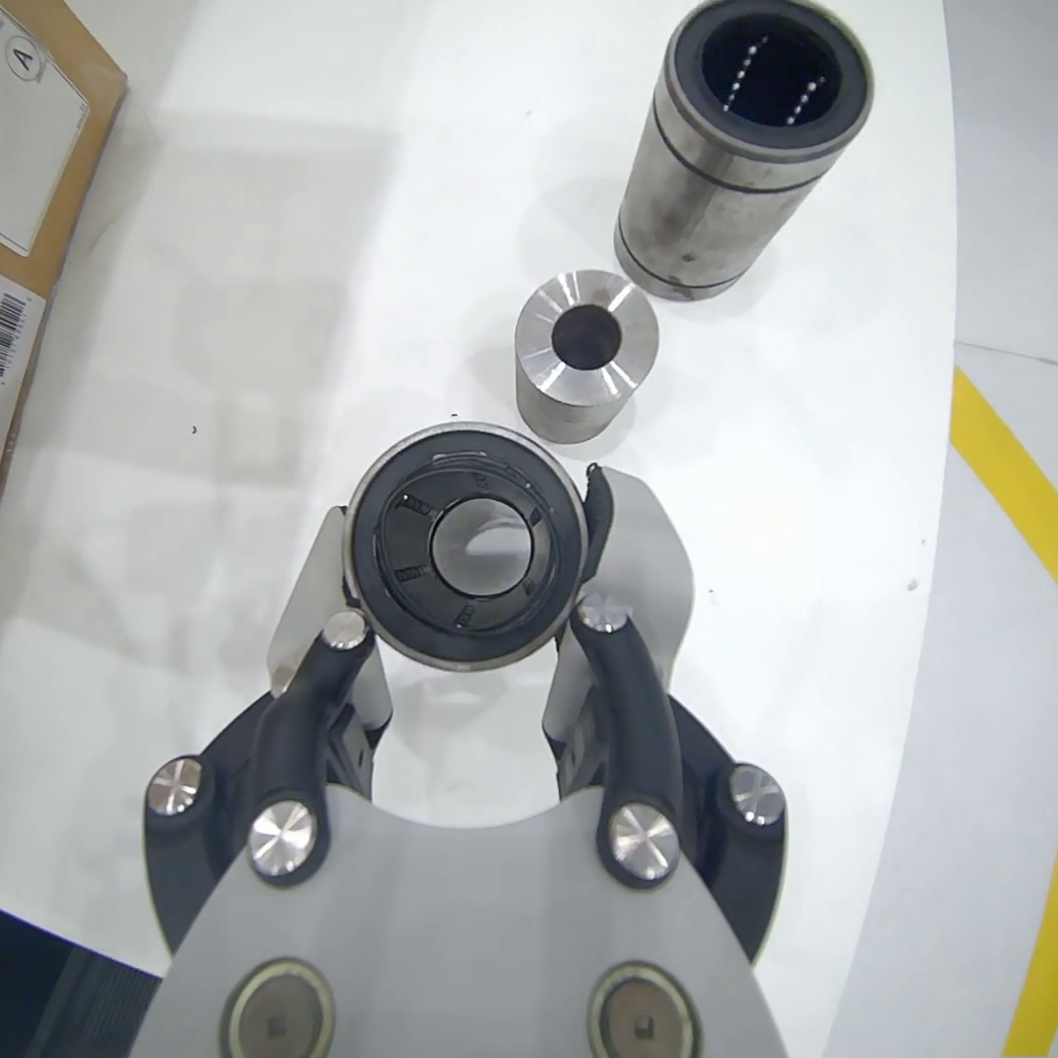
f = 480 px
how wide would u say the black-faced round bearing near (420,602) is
Approximately 2.0 inches.
